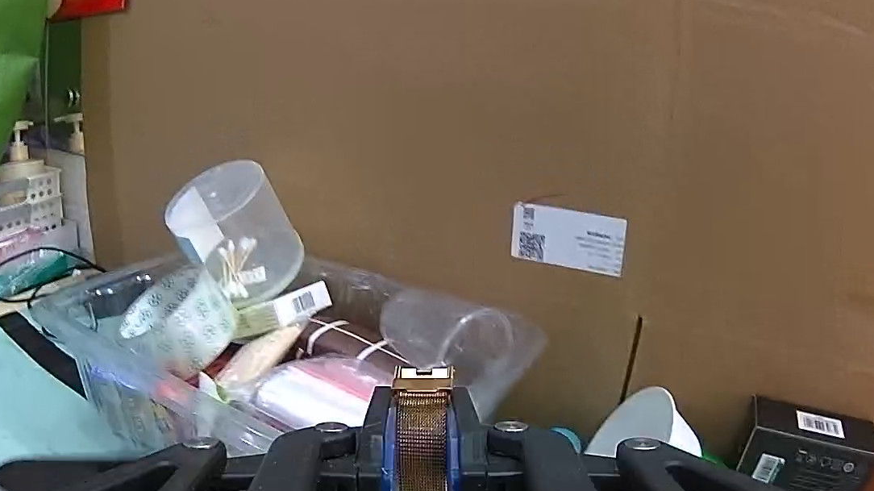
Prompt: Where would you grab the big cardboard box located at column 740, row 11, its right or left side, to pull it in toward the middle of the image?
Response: left

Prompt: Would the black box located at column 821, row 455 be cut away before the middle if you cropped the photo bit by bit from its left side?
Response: no

